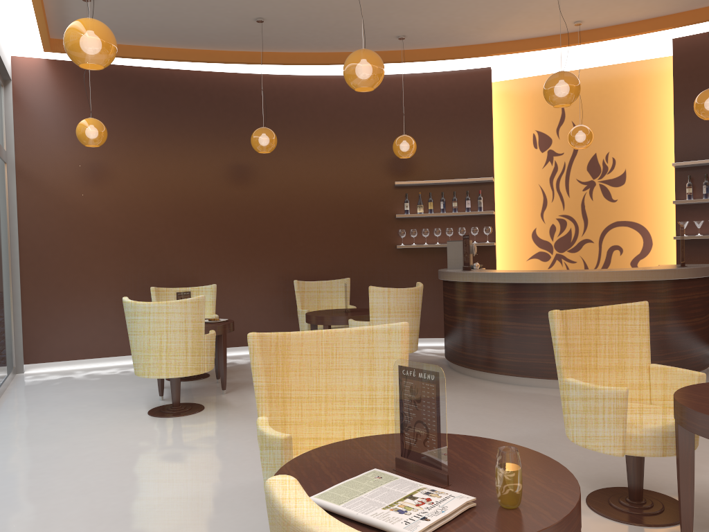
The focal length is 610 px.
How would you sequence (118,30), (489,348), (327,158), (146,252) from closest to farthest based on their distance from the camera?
(489,348)
(118,30)
(146,252)
(327,158)

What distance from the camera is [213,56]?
7.93 meters

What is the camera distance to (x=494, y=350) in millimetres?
6098

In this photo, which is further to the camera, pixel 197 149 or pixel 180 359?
pixel 197 149

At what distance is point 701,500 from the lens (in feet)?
10.4

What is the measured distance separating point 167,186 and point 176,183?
0.41 ft

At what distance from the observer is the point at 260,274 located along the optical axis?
8.39 metres

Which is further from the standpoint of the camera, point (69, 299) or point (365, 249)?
point (365, 249)

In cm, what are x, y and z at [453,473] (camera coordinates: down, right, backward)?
(61, 29, -181)

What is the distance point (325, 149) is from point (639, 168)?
4.27m

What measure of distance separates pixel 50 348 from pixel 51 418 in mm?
2580

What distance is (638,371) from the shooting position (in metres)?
3.39

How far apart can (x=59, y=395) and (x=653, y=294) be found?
19.0 ft

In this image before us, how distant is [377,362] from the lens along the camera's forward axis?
2800 millimetres

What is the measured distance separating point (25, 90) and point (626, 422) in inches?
293

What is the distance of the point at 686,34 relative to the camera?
7530mm

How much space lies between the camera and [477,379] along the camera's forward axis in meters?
6.29

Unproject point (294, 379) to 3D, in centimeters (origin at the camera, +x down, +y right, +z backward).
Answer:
(50, -27, -273)

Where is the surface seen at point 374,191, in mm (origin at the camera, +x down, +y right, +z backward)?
(-1043, 277, -8605)

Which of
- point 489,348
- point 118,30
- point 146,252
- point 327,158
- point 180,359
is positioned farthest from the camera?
point 327,158

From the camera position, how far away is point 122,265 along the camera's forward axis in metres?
7.83

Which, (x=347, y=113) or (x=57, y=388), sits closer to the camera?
(x=57, y=388)

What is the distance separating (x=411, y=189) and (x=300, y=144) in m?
1.67
